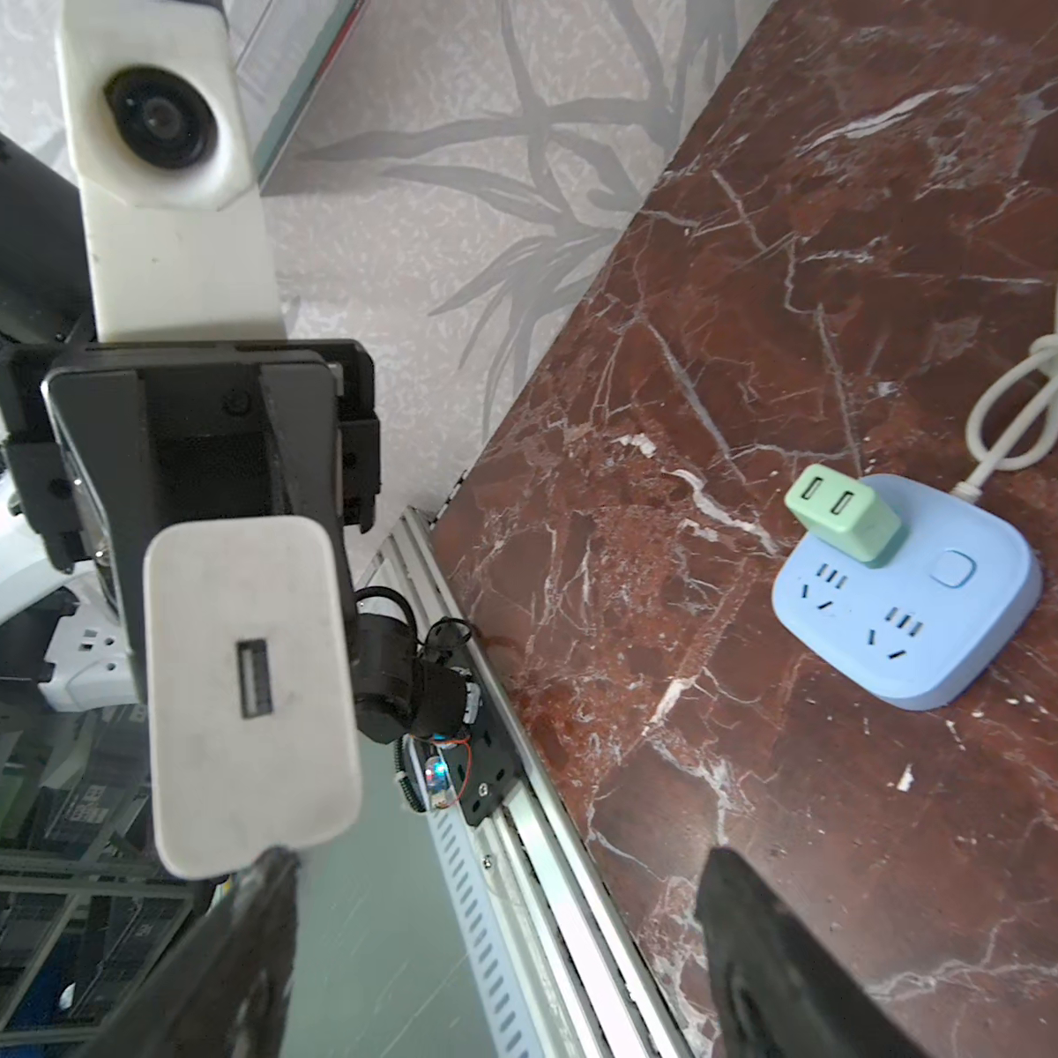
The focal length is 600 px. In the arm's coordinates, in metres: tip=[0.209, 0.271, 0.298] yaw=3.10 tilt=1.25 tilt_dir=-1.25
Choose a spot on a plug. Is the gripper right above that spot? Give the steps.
Plug: pixel (253, 697)
Going straight down, the gripper lands at: (980, 942)
Offset right in the image ≈ -0.019 m
Offset up in the image ≈ 0.023 m
Image right, in the arm's axes = (cos(yaw), sin(yaw)) = (cos(3.10), sin(3.10)) = (-0.999, 0.042)
Image up, in the arm's axes = (-sin(yaw), cos(yaw)) = (-0.042, -0.999)
Move = offset right · image right + offset up · image up = -0.019 · (-0.999, 0.042) + 0.023 · (-0.042, -0.999) = (0.018, -0.024) m
New position = tip + move = (0.209, 0.271) + (0.018, -0.024) = (0.227, 0.247) m
Length of the move = √(0.018² + (-0.024)²) = 0.030 m
Lined up (within 0.02 m)? 0.030 ≥ 0.02, so no
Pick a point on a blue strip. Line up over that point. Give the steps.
Blue strip: pixel (949, 631)
Going straight down, the gripper lands at: (980, 942)
Offset right in the image ≈ 0.042 m (measured in the arm's xy plane; from this camera angle, the point appears left of the landing spot)
Offset up in the image ≈ 0.112 m
Image right, in the arm's axes = (cos(yaw), sin(yaw)) = (cos(3.10), sin(3.10)) = (-0.999, 0.042)
Image up, in the arm's axes = (-sin(yaw), cos(yaw)) = (-0.042, -0.999)
Move = offset right · image right + offset up · image up = 0.042 · (-0.999, 0.042) + 0.112 · (-0.042, -0.999) = (-0.047, -0.110) m
New position = tip + move = (0.209, 0.271) + (-0.047, -0.110) = (0.162, 0.161) m
Length of the move = √((-0.047)² + (-0.110)²) = 0.120 m
Lined up to begin with (within 0.02 m)? 0.120 ≥ 0.02, so no
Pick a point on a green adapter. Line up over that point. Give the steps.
Green adapter: pixel (844, 512)
Going straight down, the gripper lands at: (980, 942)
Offset right in the image ≈ 0.029 m (measured in the arm's xy plane; from this camera angle, the point appears left of the landing spot)
Offset up in the image ≈ 0.161 m
Image right, in the arm's axes = (cos(yaw), sin(yaw)) = (cos(3.10), sin(3.10)) = (-0.999, 0.042)
Image up, in the arm's axes = (-sin(yaw), cos(yaw)) = (-0.042, -0.999)
Move = offset right · image right + offset up · image up = 0.029 · (-0.999, 0.042) + 0.161 · (-0.042, -0.999) = (-0.036, -0.160) m
New position = tip + move = (0.209, 0.271) + (-0.036, -0.160) = (0.173, 0.111) m
Length of the move = √((-0.036)² + (-0.160)²) = 0.164 m
Lined up to begin with (within 0.02 m)? 0.164 ≥ 0.02, so no
